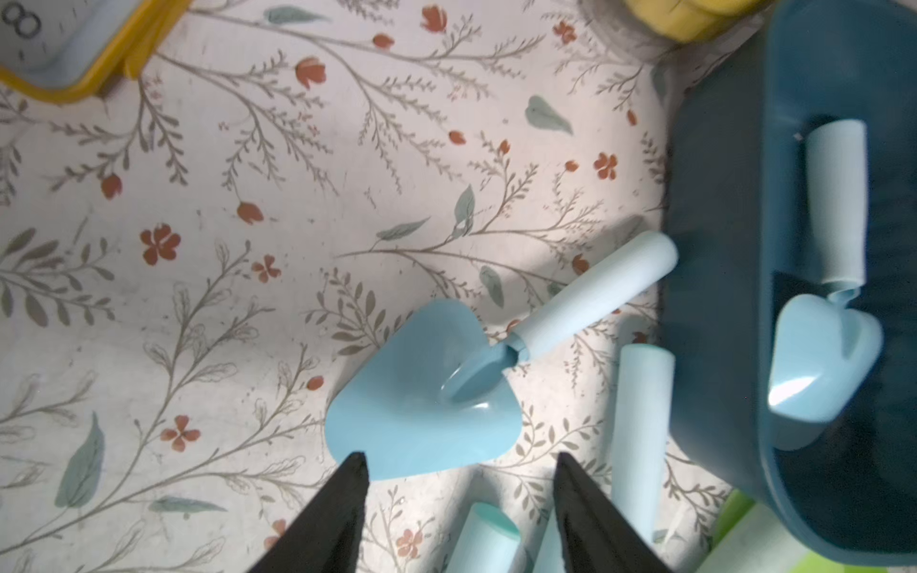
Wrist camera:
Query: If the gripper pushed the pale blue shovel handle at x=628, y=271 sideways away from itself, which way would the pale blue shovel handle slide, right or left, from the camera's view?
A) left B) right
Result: B)
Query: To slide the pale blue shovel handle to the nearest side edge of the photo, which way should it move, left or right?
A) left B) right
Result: B)
